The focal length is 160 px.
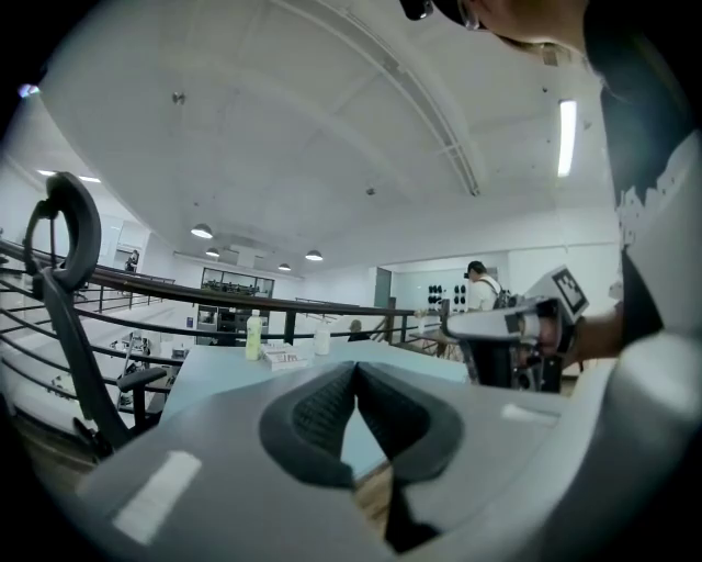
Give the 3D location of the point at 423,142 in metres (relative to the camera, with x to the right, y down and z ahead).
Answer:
(1.123, -2.283, 2.161)

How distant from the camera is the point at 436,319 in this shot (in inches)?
122.41

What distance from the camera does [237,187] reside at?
326.9cm

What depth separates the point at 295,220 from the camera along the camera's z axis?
4.95 m

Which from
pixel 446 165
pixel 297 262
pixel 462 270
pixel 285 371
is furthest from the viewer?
pixel 297 262

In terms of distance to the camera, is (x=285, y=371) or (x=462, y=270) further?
(x=462, y=270)

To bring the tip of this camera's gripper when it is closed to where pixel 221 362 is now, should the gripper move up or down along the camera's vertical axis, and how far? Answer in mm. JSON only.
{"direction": "down", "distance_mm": 280}

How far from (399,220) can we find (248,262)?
5.73 meters

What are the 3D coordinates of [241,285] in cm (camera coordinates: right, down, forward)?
(-480.0, 24.3, 620.1)

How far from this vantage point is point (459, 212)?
3.20m

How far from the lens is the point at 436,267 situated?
537.7cm

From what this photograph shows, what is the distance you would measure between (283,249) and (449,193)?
251.08 inches

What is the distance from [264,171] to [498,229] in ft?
16.38

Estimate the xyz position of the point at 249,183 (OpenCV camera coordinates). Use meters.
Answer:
(-2.557, -2.323, 3.269)

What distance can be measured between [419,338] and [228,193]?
5293 mm

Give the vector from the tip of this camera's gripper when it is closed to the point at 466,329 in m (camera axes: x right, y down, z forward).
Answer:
(0.107, -0.002, 0.040)

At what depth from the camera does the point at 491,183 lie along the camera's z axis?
8.340ft

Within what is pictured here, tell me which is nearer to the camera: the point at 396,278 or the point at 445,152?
the point at 445,152

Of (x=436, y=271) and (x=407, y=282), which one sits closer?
(x=436, y=271)

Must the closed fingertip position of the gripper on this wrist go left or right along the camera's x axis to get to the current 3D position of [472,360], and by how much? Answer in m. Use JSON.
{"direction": "right", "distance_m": 0.128}

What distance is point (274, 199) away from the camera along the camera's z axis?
155.41 inches

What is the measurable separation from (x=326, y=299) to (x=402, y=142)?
5.58 m

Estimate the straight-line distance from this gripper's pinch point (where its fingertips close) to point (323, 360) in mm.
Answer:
770

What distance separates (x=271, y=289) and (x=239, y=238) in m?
2.48

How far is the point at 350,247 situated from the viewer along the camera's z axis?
216.82 inches

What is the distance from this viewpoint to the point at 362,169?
9.839ft

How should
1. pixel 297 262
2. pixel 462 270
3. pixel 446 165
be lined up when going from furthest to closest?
1. pixel 297 262
2. pixel 462 270
3. pixel 446 165
